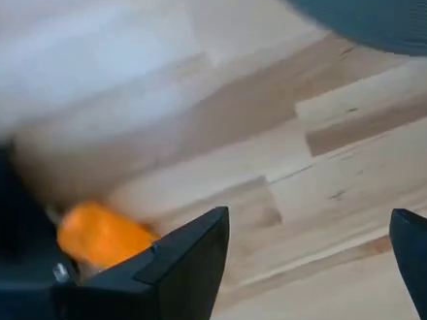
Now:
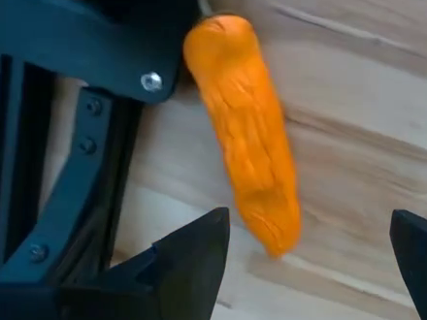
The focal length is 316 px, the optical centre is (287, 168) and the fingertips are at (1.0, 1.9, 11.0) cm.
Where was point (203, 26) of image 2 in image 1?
[60, 230]
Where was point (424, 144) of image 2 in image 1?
[228, 186]
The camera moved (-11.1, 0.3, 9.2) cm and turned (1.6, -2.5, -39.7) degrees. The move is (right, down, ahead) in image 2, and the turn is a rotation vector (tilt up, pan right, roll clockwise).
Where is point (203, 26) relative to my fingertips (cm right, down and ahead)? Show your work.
Match in image 1: (60, 230)
Lens distortion: small
Corrected for the turn = (60, 230) rotated by (-1.6, 2.5, 39.7) degrees = (89, 86)
Disparity in x = 89 - 203 = -114 px
Pixels from centre = 89 - 287 = -198 px
Depth = (focal length * move right - pixels from centre * move ahead) / disparity = (316 * (-11.1) - (-198) * 9.2) / (-114) = (-3507.6 - (-1821.6)) / (-114) = -1686 / (-114) = 14.8 cm
Right of the camera = (x - centre x) * depth / focal length = (203 - 287) * 14.8 / 316 = -3.9 cm
Down from the camera = (y - centre y) * depth / focal length = (26 - 168) * 14.8 / 316 = -6.7 cm
From the fingertips = (right, down, depth) - fingertips = (-3.9, -6.7, 14.8) - (1.0, 1.9, 11.0) = (-4.9, -8.6, 3.8) cm
Between the fingers? no
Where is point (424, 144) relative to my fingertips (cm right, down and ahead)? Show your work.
Match in image 1: (228, 186)
Lens distortion: small
Corrected for the turn = (228, 186) rotated by (-1.6, 2.5, 39.7) degrees = (240, 157)
Disparity in x = 240 - 424 = -184 px
Pixels from centre = 240 - 287 = -47 px
Depth = (focal length * move right - pixels from centre * move ahead) / disparity = (316 * (-11.1) - (-47) * 9.2) / (-184) = (-3507.6 - (-432.4)) / (-184) = -3075.2 / (-184) = 16.7 cm
Right of the camera = (x - centre x) * depth / focal length = (424 - 287) * 16.7 / 316 = 7.2 cm
Down from the camera = (y - centre y) * depth / focal length = (144 - 168) * 16.7 / 316 = -1.3 cm
From the fingertips = (right, down, depth) - fingertips = (7.2, -1.3, 16.7) - (1.0, 1.9, 11.0) = (6.2, -3.2, 5.7) cm
Between the fingers? no
